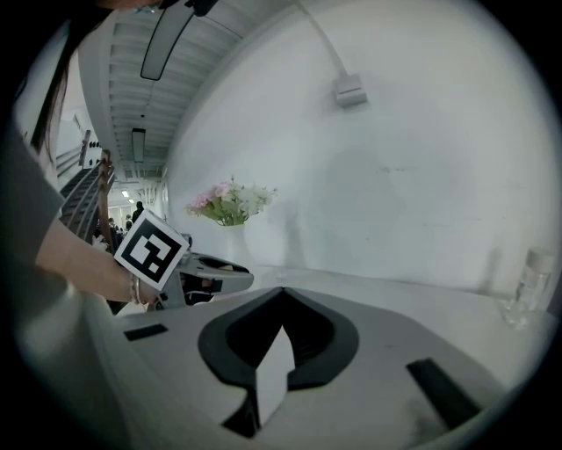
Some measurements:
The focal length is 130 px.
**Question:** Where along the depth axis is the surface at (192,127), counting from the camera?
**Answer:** Approx. 1.087 m

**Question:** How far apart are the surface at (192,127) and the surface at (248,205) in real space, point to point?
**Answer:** Approx. 1.547 m

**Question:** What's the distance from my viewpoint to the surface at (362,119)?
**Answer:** Approx. 0.300 m

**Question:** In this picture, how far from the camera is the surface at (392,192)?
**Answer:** Approx. 0.291 m

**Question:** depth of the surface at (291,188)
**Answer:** Approx. 0.479 m

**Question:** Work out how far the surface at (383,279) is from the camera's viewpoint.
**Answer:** Approx. 0.318 m

